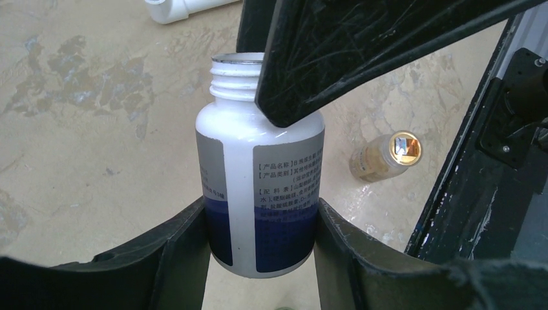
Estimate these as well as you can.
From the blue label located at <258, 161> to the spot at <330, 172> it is 293 millimetres.
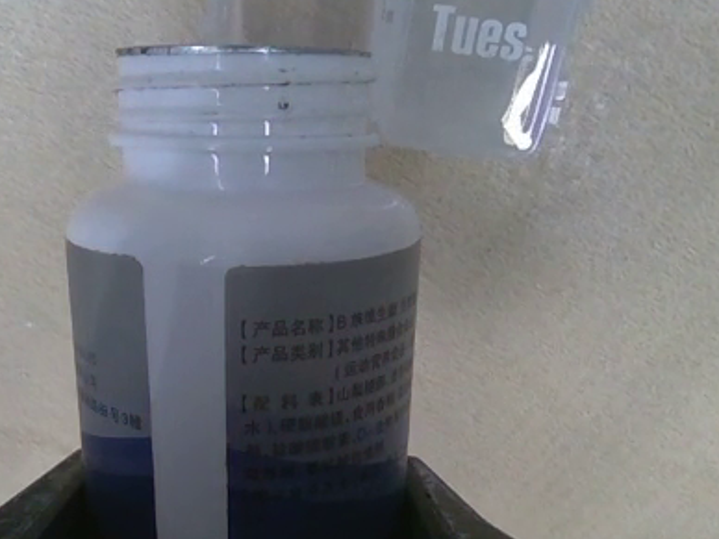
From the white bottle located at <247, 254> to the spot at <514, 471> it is 145 millimetres.
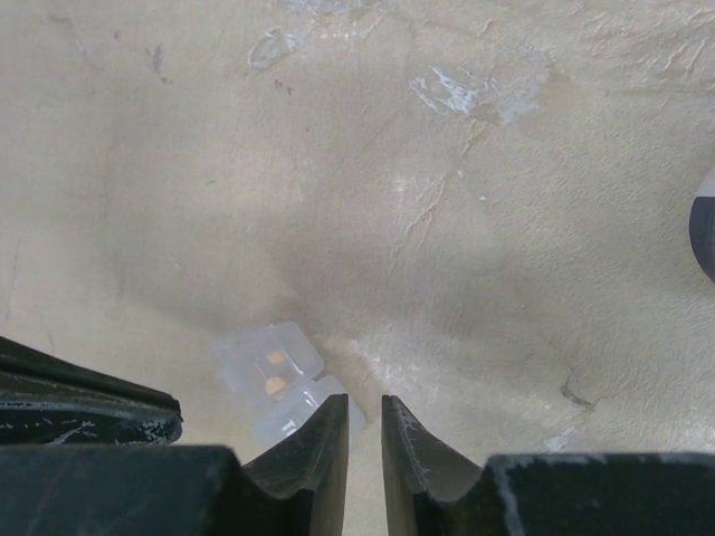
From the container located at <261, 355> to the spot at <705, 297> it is 164 millimetres.
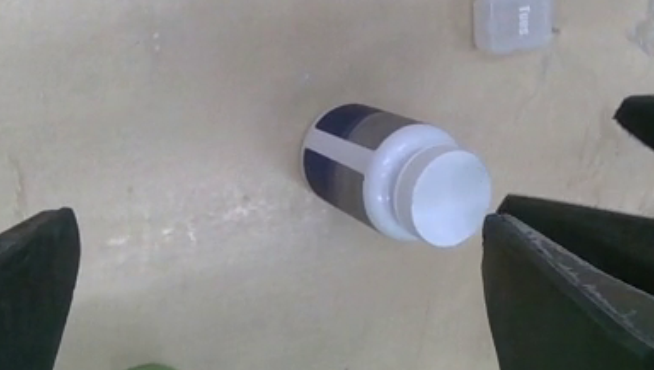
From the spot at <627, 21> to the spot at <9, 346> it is 413 millimetres.
